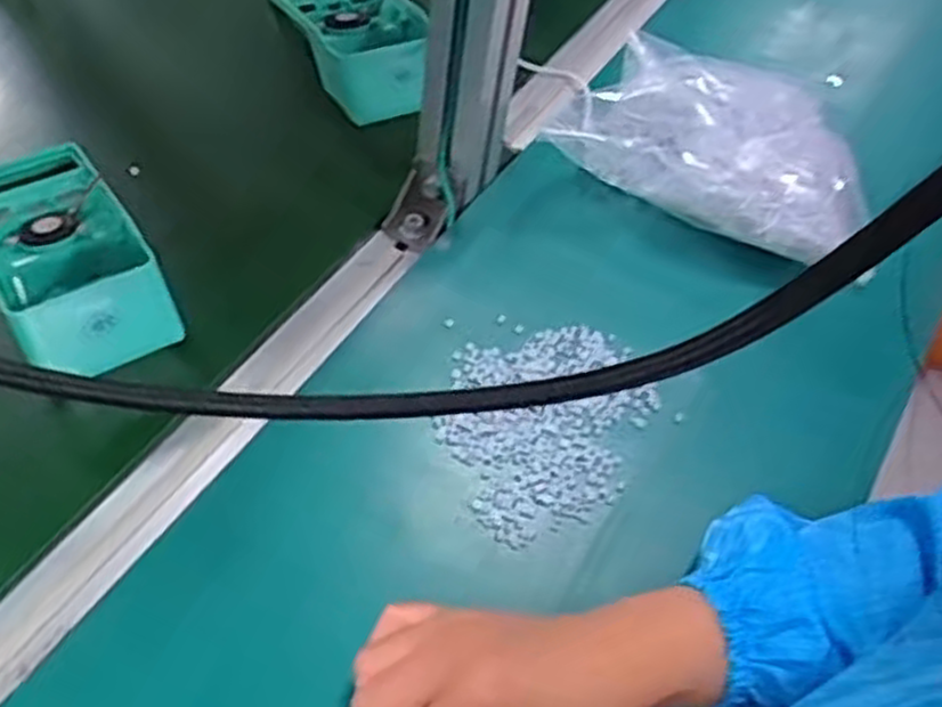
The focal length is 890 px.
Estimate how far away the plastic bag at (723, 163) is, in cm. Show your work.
Opposite edges: (558, 110), (869, 217)
Physical size ≈ 22.2 cm
Apparent size = √((869 - 558)² + (217 - 110)²) = 329 px
Distance = focal length × physical size / apparent size = 890 × 22.2 / 329 = 60.1 cm
